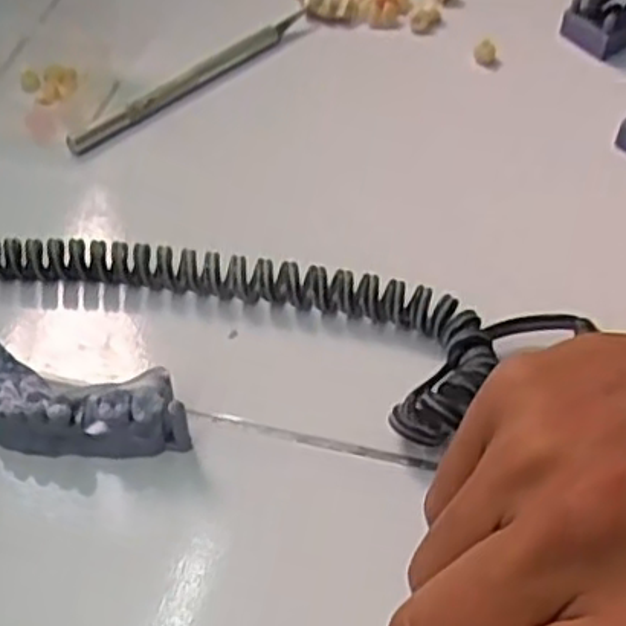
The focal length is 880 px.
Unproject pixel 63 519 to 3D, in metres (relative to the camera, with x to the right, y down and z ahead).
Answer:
(-0.077, 0.063, 0.260)

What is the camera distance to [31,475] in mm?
270

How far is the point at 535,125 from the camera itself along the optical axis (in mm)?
511

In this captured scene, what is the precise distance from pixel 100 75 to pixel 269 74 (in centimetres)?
8.2

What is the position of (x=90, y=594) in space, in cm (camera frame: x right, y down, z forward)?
(-6.5, 8.2, 24.6)

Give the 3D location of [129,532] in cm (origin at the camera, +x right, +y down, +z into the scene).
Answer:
(-5.6, 6.6, 25.7)

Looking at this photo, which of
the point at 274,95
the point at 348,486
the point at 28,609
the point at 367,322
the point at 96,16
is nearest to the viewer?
the point at 28,609

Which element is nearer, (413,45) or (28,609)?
(28,609)

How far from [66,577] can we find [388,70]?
11.83 inches

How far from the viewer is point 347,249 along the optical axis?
0.564 meters

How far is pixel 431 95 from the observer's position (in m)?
0.477

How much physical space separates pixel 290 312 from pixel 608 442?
145 millimetres

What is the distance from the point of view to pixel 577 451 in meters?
0.190

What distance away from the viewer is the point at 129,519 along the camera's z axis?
0.259 metres

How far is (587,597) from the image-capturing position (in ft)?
0.568

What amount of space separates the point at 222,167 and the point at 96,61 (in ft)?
0.350

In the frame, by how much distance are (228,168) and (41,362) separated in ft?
0.740

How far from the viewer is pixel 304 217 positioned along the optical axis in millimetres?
542

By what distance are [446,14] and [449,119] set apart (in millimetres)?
64

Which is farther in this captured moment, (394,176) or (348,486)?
(394,176)

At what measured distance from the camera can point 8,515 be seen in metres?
0.262

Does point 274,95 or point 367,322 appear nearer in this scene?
point 367,322

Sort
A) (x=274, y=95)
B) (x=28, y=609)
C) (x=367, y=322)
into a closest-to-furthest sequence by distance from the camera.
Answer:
(x=28, y=609) < (x=367, y=322) < (x=274, y=95)
